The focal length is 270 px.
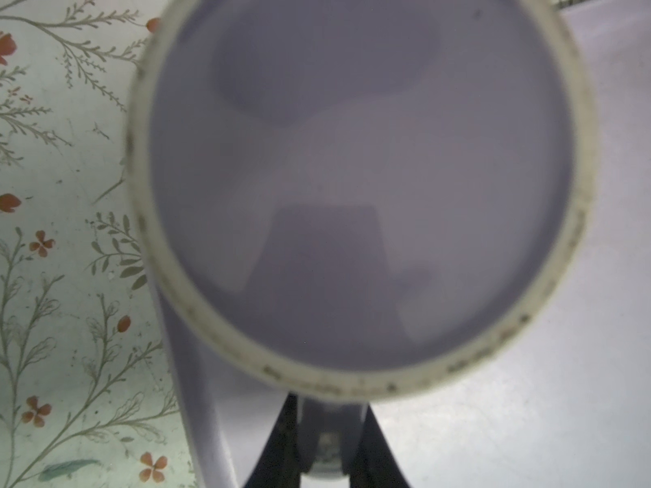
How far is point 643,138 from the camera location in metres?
0.125

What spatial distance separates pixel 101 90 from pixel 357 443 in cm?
18.3

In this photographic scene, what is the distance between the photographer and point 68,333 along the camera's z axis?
133 mm

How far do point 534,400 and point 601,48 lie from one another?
155 millimetres

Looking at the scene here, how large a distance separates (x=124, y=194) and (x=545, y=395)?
21.6 cm

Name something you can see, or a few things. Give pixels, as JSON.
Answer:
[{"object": "lilac mug", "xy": [355, 169]}]

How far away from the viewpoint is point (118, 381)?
13.2 centimetres

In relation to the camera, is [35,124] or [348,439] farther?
[35,124]

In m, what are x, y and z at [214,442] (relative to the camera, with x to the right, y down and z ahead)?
(-0.050, 0.084, 0.124)

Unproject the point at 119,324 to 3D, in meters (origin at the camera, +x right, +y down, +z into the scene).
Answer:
(-0.100, 0.036, 0.133)

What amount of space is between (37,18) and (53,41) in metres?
0.014

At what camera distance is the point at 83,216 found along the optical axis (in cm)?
13.5

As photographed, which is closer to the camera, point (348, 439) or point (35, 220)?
point (348, 439)

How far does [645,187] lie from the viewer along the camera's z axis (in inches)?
4.89

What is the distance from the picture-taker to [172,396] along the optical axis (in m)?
0.130

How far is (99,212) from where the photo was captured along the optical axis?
0.443 ft

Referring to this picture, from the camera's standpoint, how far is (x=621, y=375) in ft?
0.399
